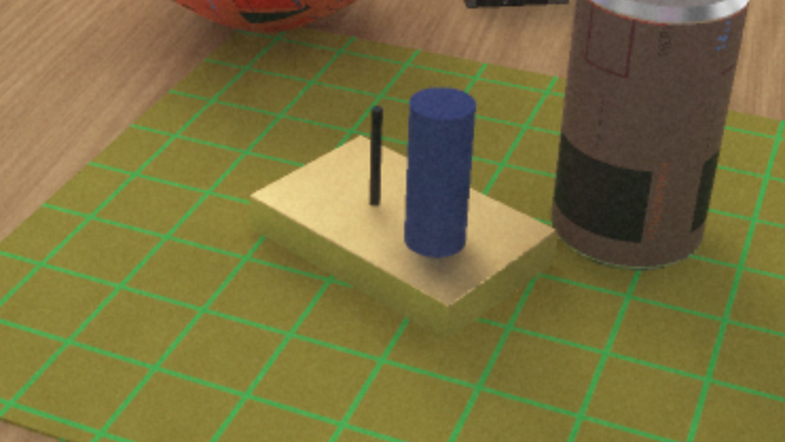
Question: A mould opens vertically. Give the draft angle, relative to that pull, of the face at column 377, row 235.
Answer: 90 deg

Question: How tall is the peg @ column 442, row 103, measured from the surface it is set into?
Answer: 65 millimeters

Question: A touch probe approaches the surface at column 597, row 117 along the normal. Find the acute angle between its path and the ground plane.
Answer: 0 deg

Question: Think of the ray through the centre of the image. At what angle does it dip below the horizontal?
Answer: 34 deg

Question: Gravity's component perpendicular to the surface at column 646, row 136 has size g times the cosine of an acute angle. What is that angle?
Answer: 90 deg

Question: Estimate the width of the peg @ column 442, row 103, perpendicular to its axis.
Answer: 26 millimeters

